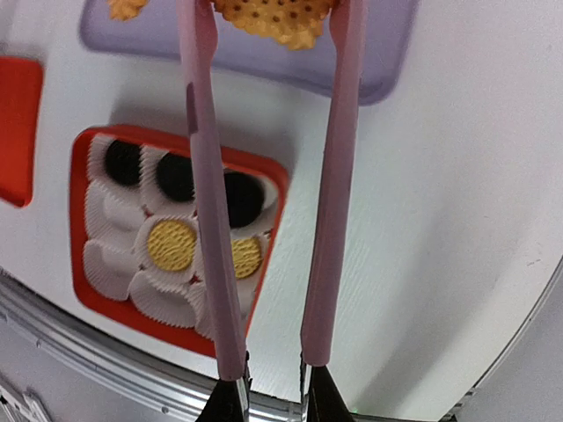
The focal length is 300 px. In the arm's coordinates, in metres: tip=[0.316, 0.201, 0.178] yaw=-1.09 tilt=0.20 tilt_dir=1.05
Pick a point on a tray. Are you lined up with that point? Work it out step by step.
Tray: at (387, 54)
Going straight down, the gripper lands at: (295, 211)
Error right in the image ≈ 0.078 m
Error up in the image ≈ 0.139 m
Image right, in the arm's axes = (cos(yaw), sin(yaw)) = (cos(-1.09), sin(-1.09)) = (0.462, -0.887)
Image up, in the arm's axes = (-sin(yaw), cos(yaw)) = (0.887, 0.462)
Move = error right × image right + error up × image up = 0.078 × (0.462, -0.887) + 0.139 × (0.887, 0.462) = (0.159, -0.005) m
New position = tip + move = (0.316, 0.201) + (0.159, -0.005) = (0.475, 0.196) m
Length of the move = √(0.159² + (-0.005)²) = 0.159 m
Lined up (within 0.02 m)? 0.159 ≥ 0.02, so no
